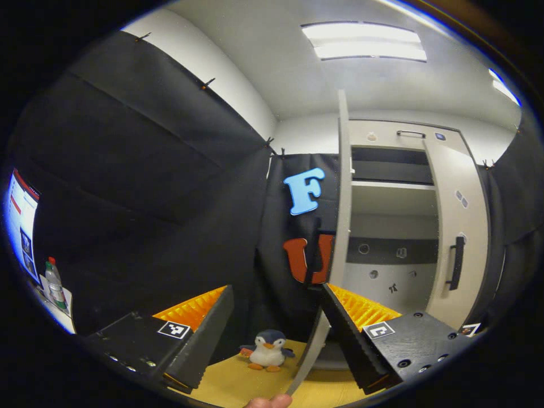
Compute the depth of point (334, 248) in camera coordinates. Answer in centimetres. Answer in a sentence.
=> Point (334, 248) appears at a camera distance of 19.6 centimetres.
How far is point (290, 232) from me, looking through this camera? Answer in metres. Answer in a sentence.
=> From the viewpoint of this photo, point (290, 232) is 0.989 metres away.
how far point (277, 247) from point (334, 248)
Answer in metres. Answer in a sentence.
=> Measured in 3D, the distance from point (277, 247) to point (334, 248) is 0.810 metres.
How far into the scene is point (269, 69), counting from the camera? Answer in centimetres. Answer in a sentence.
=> The camera is separated from point (269, 69) by 128.9 centimetres.
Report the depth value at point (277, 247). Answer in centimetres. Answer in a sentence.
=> From the viewpoint of this photo, point (277, 247) is 97.7 centimetres away.
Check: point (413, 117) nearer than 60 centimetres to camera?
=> no
